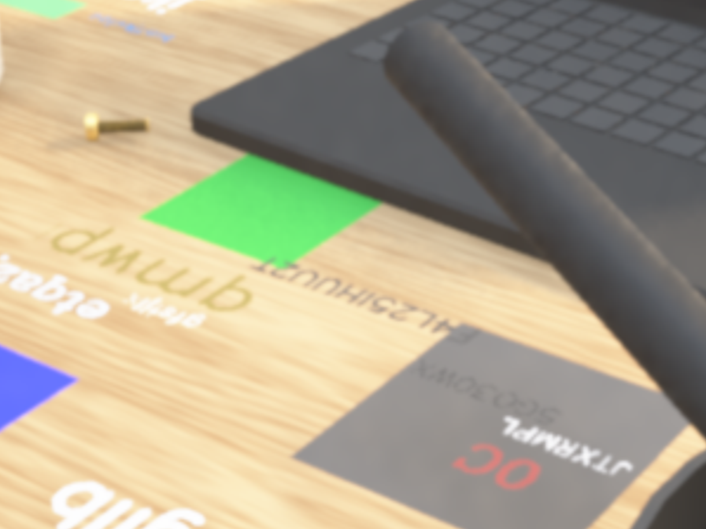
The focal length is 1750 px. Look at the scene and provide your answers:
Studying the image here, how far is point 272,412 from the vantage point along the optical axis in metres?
0.541

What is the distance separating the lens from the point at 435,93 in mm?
465

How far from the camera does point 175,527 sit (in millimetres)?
492

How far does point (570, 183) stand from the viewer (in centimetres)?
42.9

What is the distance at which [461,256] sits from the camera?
624 mm

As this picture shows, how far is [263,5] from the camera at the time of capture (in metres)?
0.840

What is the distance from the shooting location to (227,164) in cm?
69.3
